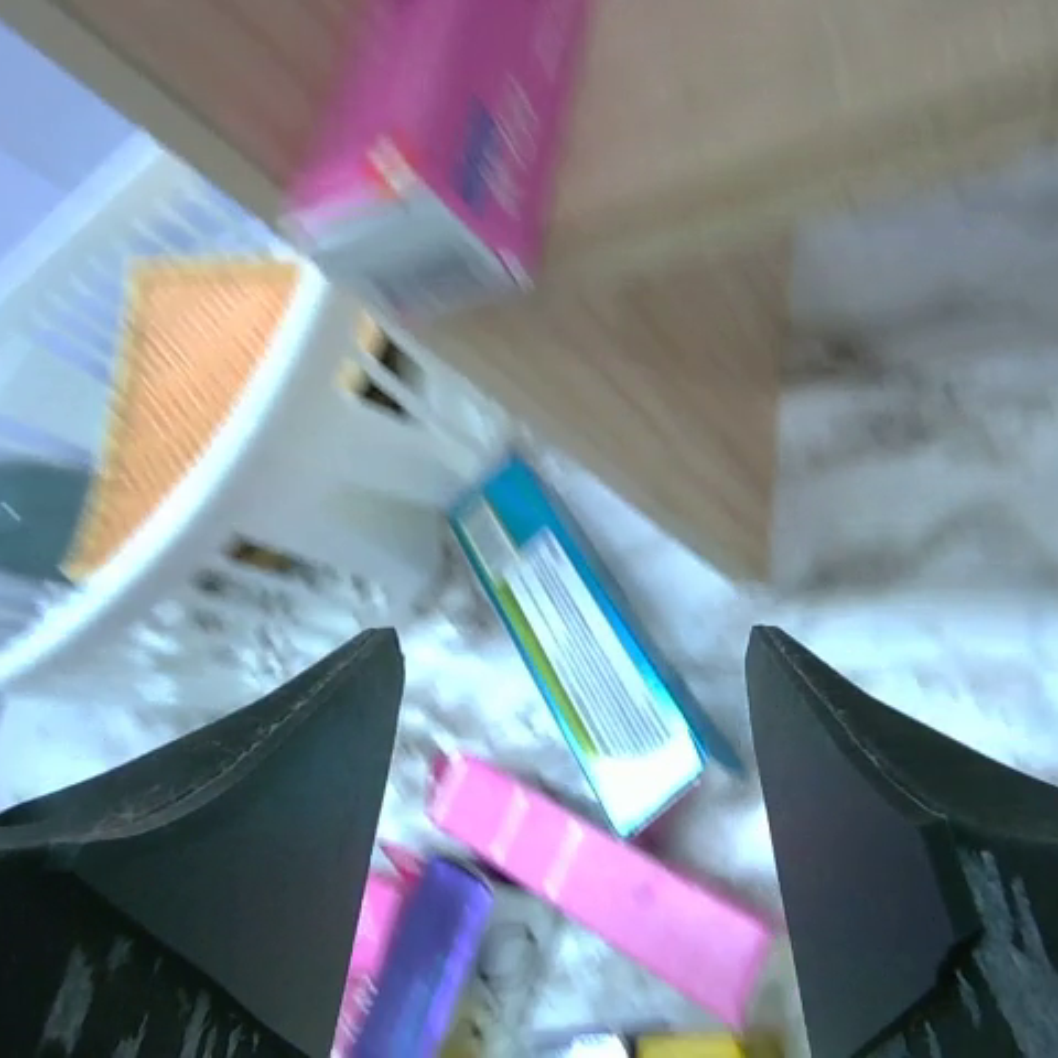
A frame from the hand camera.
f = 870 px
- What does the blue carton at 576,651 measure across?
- around 5.1 centimeters
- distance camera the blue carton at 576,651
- around 35.3 centimeters
